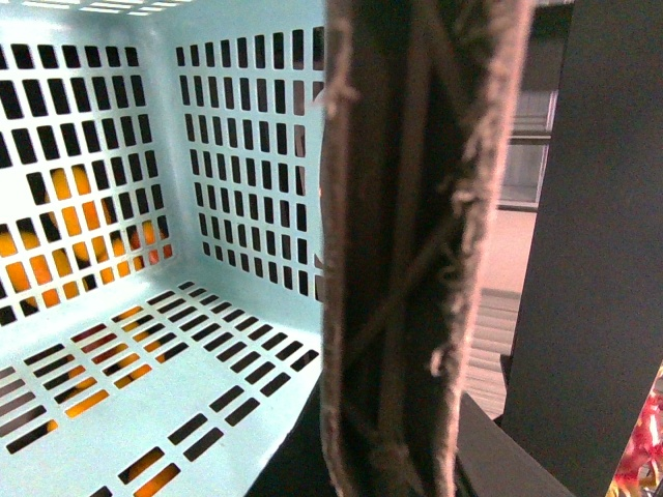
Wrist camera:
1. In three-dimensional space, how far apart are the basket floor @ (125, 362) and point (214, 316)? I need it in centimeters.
7.2cm.
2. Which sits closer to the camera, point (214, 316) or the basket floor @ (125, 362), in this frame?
The basket floor @ (125, 362).
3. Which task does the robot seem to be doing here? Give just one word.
Picking
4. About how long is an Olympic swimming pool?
50 metres
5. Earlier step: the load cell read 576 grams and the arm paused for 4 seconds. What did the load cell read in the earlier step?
576 grams
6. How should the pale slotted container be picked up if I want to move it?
Grip its rim and keep it level
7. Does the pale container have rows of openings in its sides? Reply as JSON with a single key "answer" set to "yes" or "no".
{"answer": "yes"}
